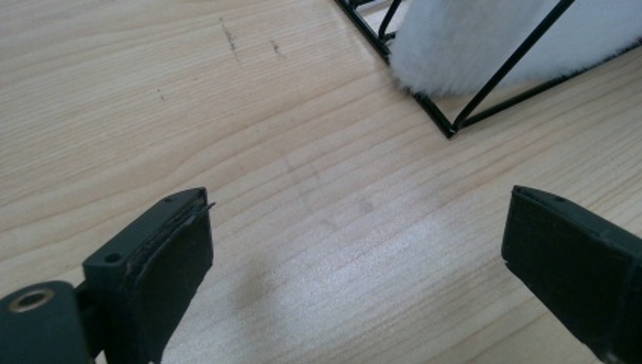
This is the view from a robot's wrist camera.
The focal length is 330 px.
> Find the distance between point <536, 97> and the camera. In cm, please.
Its depth is about 15 centimeters.
> I want to know how far point <350, 78> is from the camera. In cm, please.
It's roughly 17 centimeters from the lens.
> Work out how far point <536, 97> is from point <208, 294>. In cm, please.
It comes to 17 centimeters.
> Please give distance of point <438, 181> from point <350, 78>. In cm, please.
Just about 7 centimeters.
> If I'm looking through this camera, how far away is point <438, 181> in cm?
14 centimeters, roughly.
> Can you estimate how far point <359, 313> is from point <380, 140> in cm?
Just about 7 centimeters.
> is point <471, 345> closer than 20 centimeters to the camera
(yes/no)
yes
